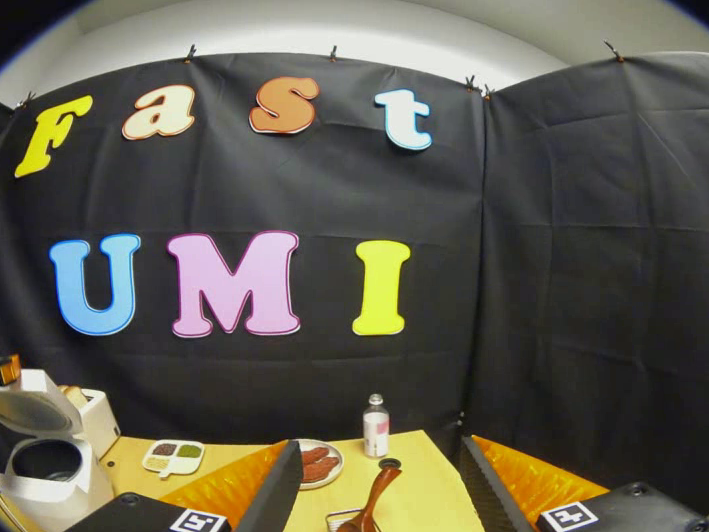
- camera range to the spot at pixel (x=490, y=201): 1.04 m
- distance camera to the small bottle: 0.62 m
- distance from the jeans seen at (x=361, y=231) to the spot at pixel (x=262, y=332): not found
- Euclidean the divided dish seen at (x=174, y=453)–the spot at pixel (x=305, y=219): 0.80 m
